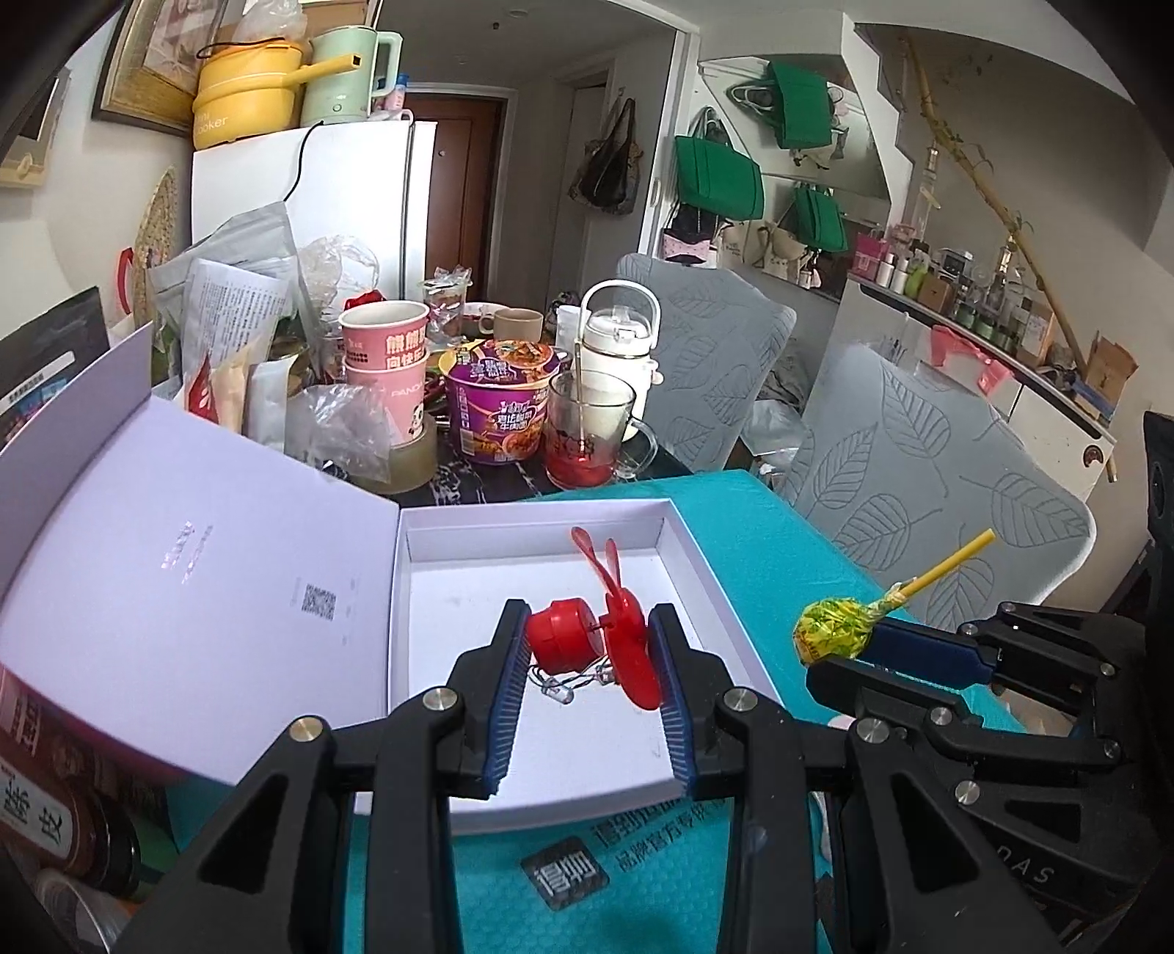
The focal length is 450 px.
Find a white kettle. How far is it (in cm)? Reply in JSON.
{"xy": [617, 339], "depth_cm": 47.8}
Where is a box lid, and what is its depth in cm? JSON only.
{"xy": [205, 604], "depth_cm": 16.0}
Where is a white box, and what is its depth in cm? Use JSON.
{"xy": [230, 534], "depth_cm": 19.6}
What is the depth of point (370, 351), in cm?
34.7
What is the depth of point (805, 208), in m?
1.761
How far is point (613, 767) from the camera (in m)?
0.243
